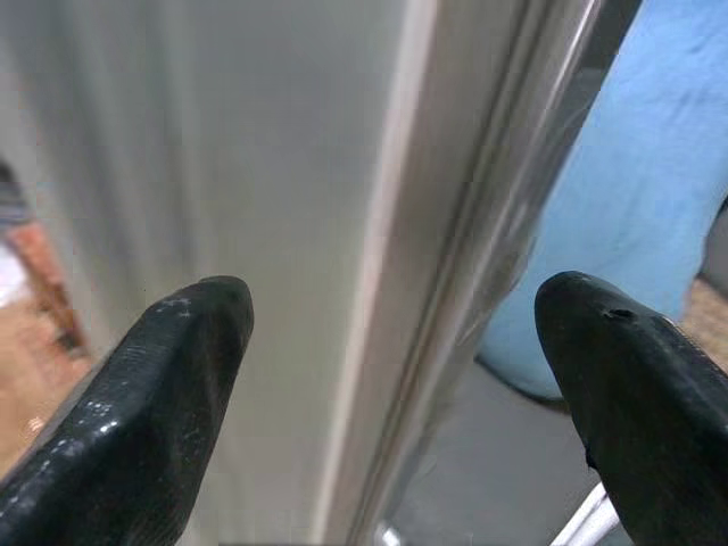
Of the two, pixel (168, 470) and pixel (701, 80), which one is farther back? pixel (701, 80)
